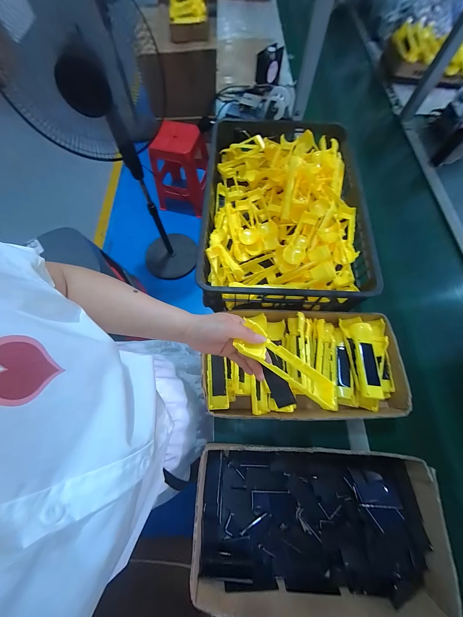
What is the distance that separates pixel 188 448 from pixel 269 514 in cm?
20.1

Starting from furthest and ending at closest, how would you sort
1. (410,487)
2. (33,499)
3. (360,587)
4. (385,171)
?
(385,171)
(410,487)
(360,587)
(33,499)

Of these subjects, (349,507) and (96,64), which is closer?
(349,507)

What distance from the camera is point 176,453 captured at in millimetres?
396

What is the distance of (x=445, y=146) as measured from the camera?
0.811 metres

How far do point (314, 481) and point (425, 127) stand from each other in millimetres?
1394

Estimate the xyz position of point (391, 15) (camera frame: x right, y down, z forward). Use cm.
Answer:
(85.3, -156.5, 117.7)

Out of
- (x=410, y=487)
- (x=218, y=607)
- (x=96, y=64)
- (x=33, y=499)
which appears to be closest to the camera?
(x=33, y=499)

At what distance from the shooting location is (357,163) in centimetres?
143.8

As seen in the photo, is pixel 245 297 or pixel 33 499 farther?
pixel 245 297

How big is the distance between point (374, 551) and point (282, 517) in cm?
15.8

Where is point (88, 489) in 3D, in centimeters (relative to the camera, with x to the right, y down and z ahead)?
(-10.8, 13.7, 16.7)

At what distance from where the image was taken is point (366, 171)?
142.3cm

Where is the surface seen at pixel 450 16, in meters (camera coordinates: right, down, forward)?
(1.148, -1.532, 1.158)

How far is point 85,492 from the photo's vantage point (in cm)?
16.5

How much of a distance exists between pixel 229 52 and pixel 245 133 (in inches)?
30.52

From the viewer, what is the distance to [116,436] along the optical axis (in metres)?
0.194

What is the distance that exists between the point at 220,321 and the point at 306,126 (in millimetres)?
757

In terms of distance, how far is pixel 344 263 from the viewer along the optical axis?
1.813 ft

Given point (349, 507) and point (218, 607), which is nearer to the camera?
point (218, 607)

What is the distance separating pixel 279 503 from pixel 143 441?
0.391 meters

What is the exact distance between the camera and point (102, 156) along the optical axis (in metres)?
0.770

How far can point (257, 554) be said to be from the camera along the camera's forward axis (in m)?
0.399
